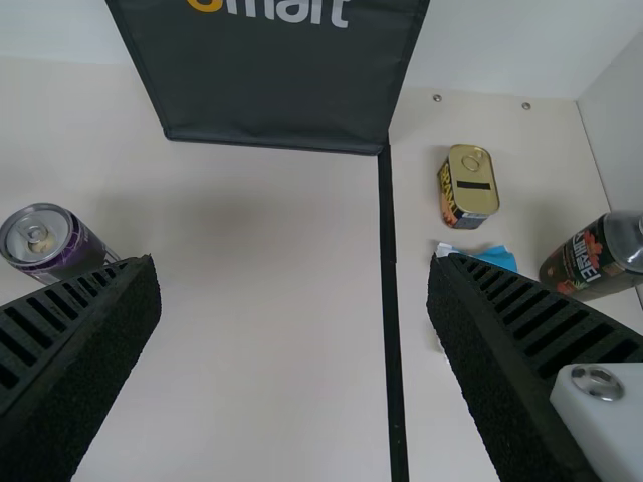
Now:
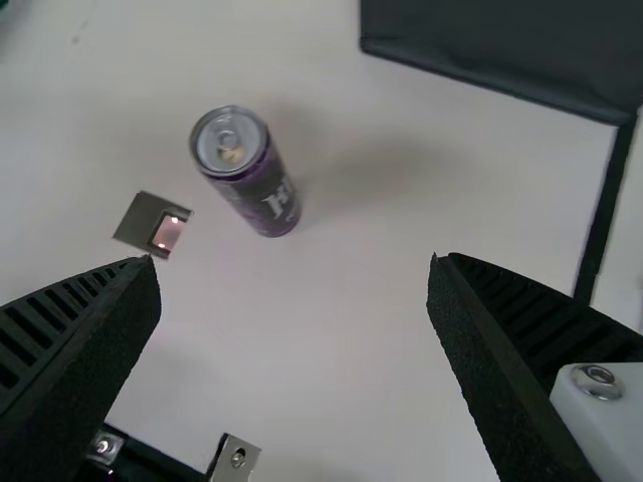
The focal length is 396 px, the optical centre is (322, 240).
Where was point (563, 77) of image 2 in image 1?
[325, 128]
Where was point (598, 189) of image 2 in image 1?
[377, 201]
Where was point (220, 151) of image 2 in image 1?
[31, 244]
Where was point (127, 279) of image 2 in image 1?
on the gripper
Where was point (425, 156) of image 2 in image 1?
[241, 210]
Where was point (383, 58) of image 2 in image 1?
[188, 141]
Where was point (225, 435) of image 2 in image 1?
out of view
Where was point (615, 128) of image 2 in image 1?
[375, 156]
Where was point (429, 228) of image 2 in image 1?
[258, 266]
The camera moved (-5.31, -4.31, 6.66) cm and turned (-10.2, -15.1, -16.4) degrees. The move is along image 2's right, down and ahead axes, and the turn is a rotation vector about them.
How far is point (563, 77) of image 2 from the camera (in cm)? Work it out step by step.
In image 1: (325, 128)
Lens distortion: small
Without the rotation = (325, 128) rotated by (10.2, 15.1, 16.4) degrees = (482, 62)
Disparity in x = 482 − 563 = -81 px
Pixels from centre = 482 − 322 = 160 px
Depth = (focal length × move right − pixels from centre × move ahead) / disparity = (396 × (-5.31) − 160 × 6.66) / (-81) = (-2102.76 − 1065.6) / (-81) = -3168.36 / (-81) = 39.1 cm
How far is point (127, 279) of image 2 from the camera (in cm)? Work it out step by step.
In image 1: it moves with the camera, so can't triangulate
Depth by eye ≈ 9.9 cm
